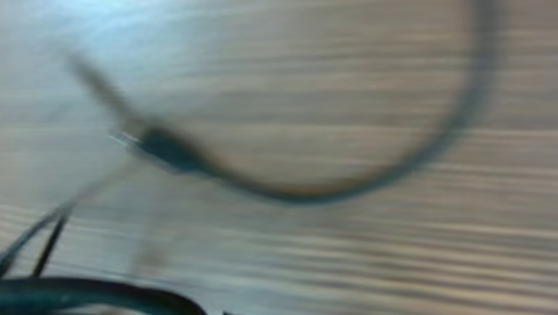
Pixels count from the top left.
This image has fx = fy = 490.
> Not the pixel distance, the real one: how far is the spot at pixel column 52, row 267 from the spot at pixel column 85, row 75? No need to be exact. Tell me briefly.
Around 109 mm, point to point.
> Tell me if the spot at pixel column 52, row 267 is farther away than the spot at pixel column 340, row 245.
yes
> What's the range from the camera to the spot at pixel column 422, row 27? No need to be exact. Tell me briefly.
It's roughly 183 mm from the lens.
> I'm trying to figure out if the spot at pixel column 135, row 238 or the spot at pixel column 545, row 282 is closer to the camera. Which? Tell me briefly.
The spot at pixel column 545, row 282 is closer.
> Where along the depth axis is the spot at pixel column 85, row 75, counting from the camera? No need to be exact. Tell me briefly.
229 mm.
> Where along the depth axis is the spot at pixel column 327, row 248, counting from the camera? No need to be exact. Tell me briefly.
Looks like 206 mm.
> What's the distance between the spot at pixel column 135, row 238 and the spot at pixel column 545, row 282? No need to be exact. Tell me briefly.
It comes to 173 mm.
